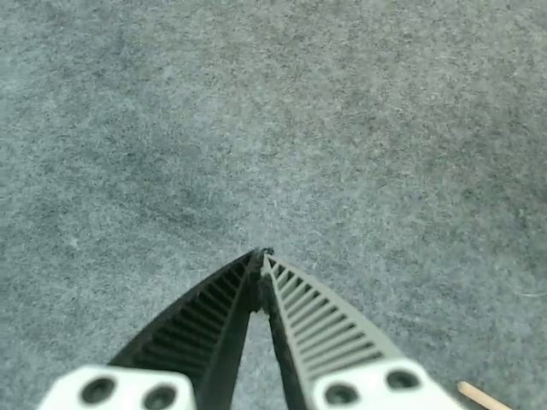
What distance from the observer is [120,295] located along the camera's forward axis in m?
0.192

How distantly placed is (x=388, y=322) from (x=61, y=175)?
0.188 metres

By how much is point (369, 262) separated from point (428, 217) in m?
0.043

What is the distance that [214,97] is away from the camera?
22.9cm

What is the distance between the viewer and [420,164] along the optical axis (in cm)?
22.3

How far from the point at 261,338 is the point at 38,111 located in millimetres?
177

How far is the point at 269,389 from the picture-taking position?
18.0 cm

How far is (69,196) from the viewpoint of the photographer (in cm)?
20.6

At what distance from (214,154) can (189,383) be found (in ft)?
0.512

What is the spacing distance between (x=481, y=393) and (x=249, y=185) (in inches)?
6.02

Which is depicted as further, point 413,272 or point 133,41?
point 133,41

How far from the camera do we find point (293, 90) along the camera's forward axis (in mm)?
233

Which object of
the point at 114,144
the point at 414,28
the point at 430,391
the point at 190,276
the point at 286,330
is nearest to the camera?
the point at 430,391

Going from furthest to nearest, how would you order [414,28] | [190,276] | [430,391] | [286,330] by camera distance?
[414,28]
[190,276]
[286,330]
[430,391]

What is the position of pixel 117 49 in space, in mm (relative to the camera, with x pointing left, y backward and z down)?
(95, -236, -93)

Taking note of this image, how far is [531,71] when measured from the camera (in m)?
0.248

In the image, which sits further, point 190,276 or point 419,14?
point 419,14

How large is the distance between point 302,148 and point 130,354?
160 mm

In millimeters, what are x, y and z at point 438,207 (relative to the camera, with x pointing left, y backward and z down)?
(-92, -215, 2)

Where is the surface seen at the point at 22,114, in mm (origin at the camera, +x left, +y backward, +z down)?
(142, -219, -50)

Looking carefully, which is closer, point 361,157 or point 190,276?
point 190,276

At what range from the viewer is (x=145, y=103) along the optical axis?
0.225 metres

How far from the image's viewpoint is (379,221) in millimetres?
210
